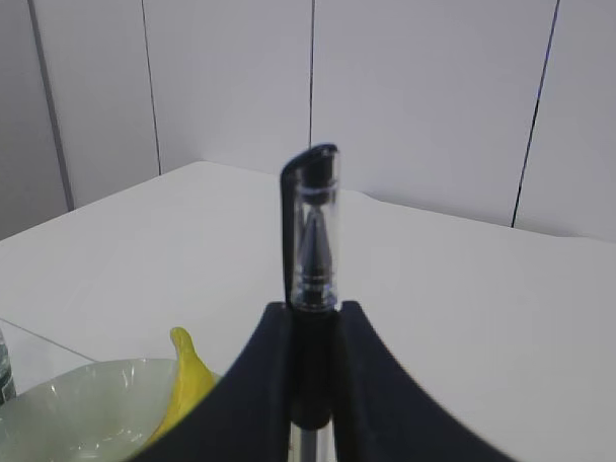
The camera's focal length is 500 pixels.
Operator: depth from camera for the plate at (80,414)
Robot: 435 mm
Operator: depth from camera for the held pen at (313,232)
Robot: 105 mm
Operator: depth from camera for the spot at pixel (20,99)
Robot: 1327 mm
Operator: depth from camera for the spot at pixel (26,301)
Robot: 642 mm
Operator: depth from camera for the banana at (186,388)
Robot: 417 mm
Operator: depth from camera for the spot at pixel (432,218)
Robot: 889 mm
